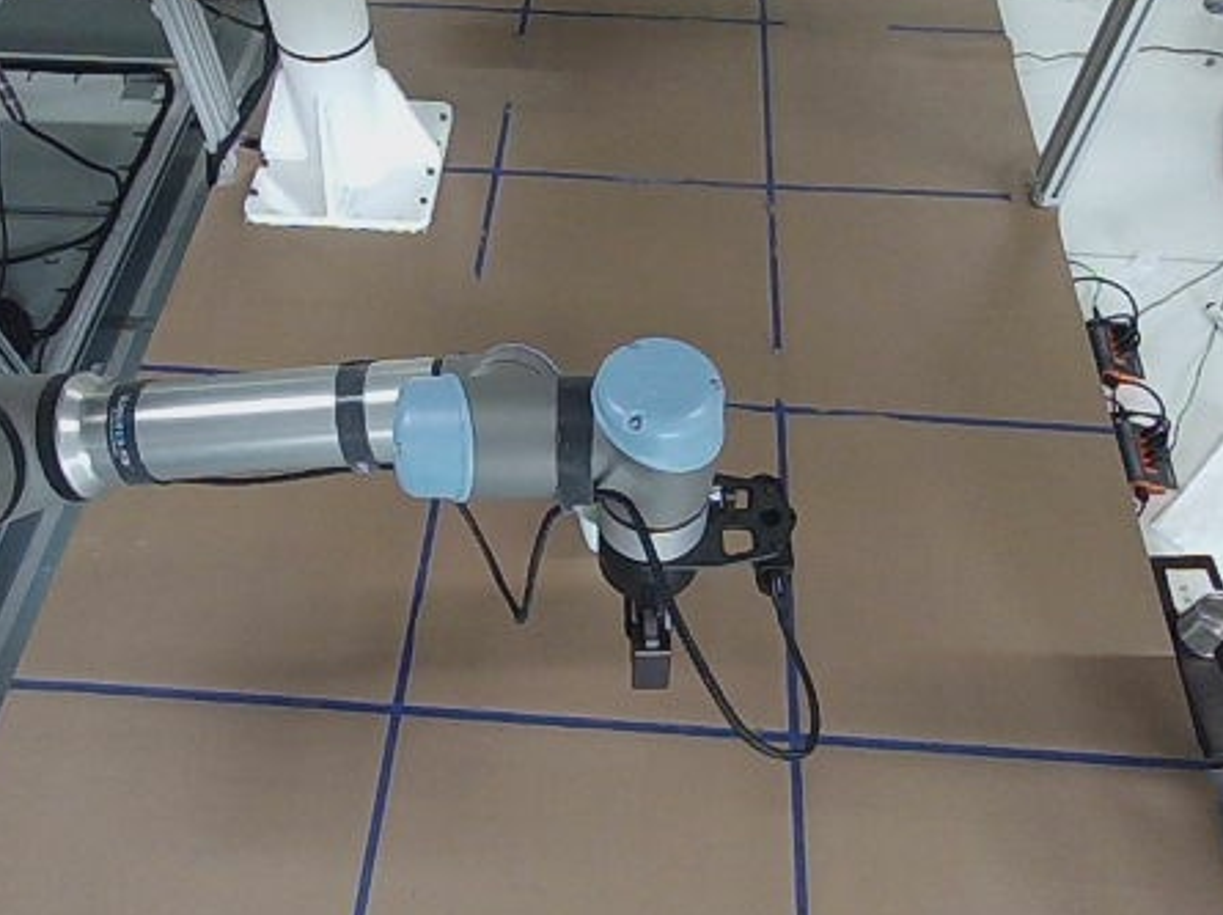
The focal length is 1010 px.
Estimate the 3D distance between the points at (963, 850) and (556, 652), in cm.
42.9
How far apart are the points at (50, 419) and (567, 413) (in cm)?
38.3
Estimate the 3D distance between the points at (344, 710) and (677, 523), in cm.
53.8
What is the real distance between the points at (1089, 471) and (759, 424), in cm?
38.4
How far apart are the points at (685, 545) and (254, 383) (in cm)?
32.7
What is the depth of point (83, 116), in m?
2.660
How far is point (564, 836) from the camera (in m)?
0.952
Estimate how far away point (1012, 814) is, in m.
0.963
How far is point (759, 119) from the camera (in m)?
1.551
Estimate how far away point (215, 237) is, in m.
1.400
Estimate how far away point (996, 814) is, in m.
0.963
